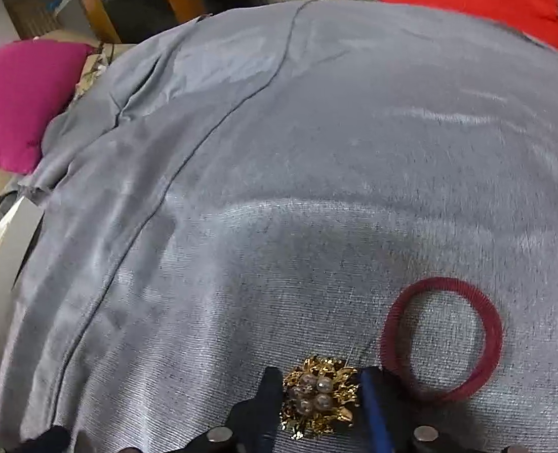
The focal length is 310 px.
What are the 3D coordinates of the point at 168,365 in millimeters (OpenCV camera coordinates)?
(-60, 69, 145)

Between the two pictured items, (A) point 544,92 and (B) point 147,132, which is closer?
(A) point 544,92

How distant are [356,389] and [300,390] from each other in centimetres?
2.2

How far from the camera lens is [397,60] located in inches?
12.59

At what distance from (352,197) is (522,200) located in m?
0.101

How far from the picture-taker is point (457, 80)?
25.6cm

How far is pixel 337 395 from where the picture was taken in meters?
0.103

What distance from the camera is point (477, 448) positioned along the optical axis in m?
0.075

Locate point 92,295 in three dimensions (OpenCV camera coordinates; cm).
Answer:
(-14.1, 4.3, 20.0)

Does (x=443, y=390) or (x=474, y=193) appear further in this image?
(x=474, y=193)

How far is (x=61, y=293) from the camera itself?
0.218m

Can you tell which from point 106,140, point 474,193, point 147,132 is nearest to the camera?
point 474,193

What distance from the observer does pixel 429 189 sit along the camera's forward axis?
16.4 cm

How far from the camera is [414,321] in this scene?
117 millimetres

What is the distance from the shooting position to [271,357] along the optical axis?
0.129 meters

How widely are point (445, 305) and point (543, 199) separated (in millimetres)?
98

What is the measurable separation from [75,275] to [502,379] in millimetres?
297

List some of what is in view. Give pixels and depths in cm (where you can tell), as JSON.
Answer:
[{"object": "dark red hair band", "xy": [441, 337]}, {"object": "grey cloth", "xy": [363, 165], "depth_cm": 19.4}]
